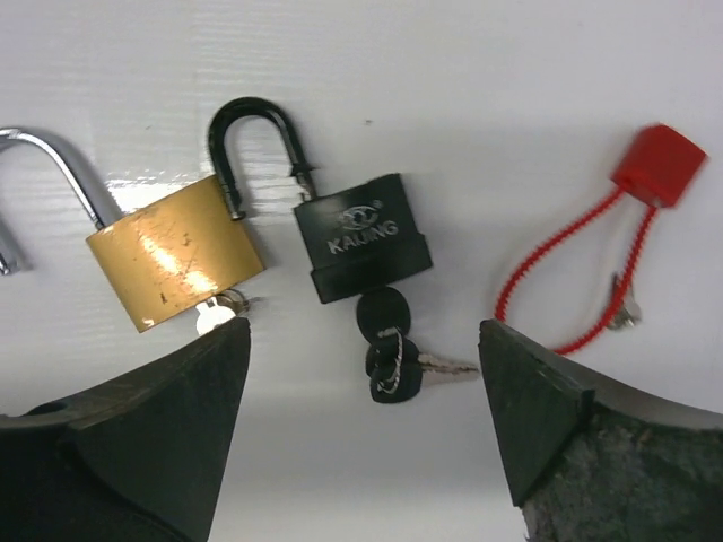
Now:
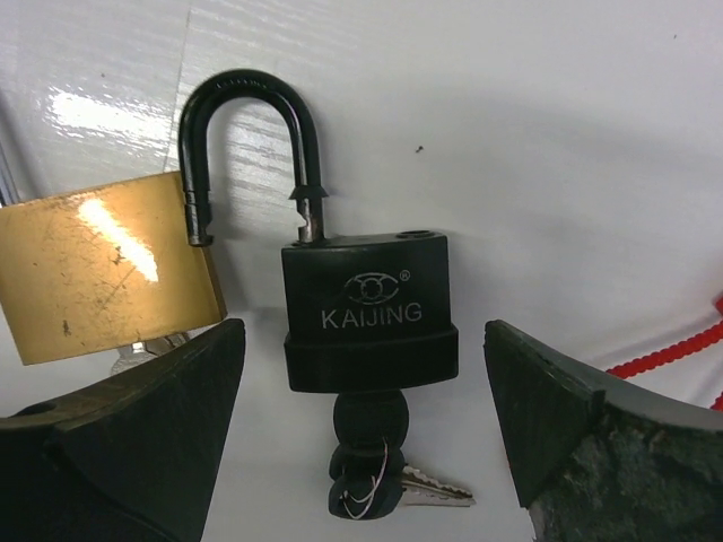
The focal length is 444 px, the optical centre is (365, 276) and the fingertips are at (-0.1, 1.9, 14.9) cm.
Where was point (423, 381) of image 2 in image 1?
[409, 273]
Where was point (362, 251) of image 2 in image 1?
[346, 195]
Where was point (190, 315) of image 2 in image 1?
[242, 270]
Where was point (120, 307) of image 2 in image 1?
[195, 275]
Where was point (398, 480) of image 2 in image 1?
[417, 365]
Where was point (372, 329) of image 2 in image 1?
[366, 245]
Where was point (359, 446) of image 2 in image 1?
[380, 338]
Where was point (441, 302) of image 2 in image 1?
[407, 217]
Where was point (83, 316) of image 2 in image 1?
[172, 287]
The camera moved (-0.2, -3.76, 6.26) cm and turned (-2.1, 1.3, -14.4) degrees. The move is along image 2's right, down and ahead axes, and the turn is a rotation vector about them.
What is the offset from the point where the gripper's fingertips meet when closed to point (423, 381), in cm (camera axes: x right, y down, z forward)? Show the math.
In image 1: (409, 273)
Lens distortion: small
Corrected for the turn = (409, 273) rotated by (2.1, -1.3, 14.4) degrees = (400, 267)
Disparity in y = 267 - 381 = -114 px
Pixels from centre = 267 - 276 = -9 px
Depth = (focal length · move down - pixels from centre · move ahead) / disparity = (444 · (-3.76) - (-9) · 6.26) / (-114) = (-1669.44 - (-56.34)) / (-114) = -1613.1 / (-114) = 14.1 cm
Right of the camera = (x - centre x) · depth / focal length = (423 - 365) · 14.1 / 444 = 1.8 cm
Down from the camera = (y - centre y) · depth / focal length = (381 - 276) · 14.1 / 444 = 3.3 cm
Offset = (right, down, depth) - fingertips = (1.8, 3.3, 14.1) - (-0.1, 1.9, 14.9) = (1.9, 1.4, -0.8) cm
Would closing now pinch that exact spot? yes
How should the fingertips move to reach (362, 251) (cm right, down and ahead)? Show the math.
In image 1: (346, 195)
Lens distortion: small
Corrected for the turn = (346, 195) rotated by (2.1, -1.3, 14.4) degrees = (359, 175)
Disparity in y = 175 - 251 = -76 px
Pixels from centre = 175 - 276 = -101 px
Depth = (focal length · move down - pixels from centre · move ahead) / disparity = (444 · (-3.76) - (-101) · 6.26) / (-76) = (-1669.44 - (-632.26)) / (-76) = -1037.18 / (-76) = 13.6 cm
Right of the camera = (x - centre x) · depth / focal length = (362 - 365) · 13.6 / 444 = -0.1 cm
Down from the camera = (y - centre y) · depth / focal length = (251 - 276) · 13.6 / 444 = -0.8 cm
Offset = (right, down, depth) - fingertips = (-0.1, -0.8, 13.6) - (-0.1, 1.9, 14.9) = (0.0, -2.7, -1.3) cm
Would closing now pinch that exact spot? no
